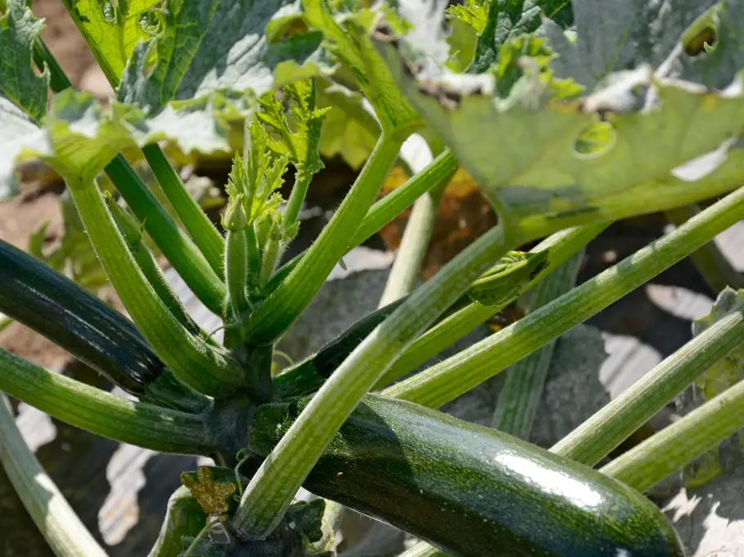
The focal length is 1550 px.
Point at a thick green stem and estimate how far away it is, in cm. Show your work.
Pixel: (356, 385)
Endpoints: (235, 526), (496, 227)
Apparent span = sqrt((496 - 235)^2 + (526 - 227)^2) = 397 px
Actual span ≈ 15.1 cm
Distance from the camera = focal length * actual span / apparent span = 1550 * 15.1 / 397 = 59.0 cm
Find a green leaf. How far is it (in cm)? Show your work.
Pixel: (255, 179)
Endpoints: (246, 226), (260, 122)
Apparent span = sqrt((260 - 246)^2 + (226 - 122)^2) = 105 px
Actual span ≈ 4.6 cm
Distance from the camera = focal length * actual span / apparent span = 1550 * 4.6 / 105 = 67.9 cm
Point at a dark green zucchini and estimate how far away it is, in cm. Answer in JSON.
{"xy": [499, 507], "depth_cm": 61.6}
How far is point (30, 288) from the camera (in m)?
0.72
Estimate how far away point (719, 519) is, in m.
0.77
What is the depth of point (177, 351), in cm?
69.0
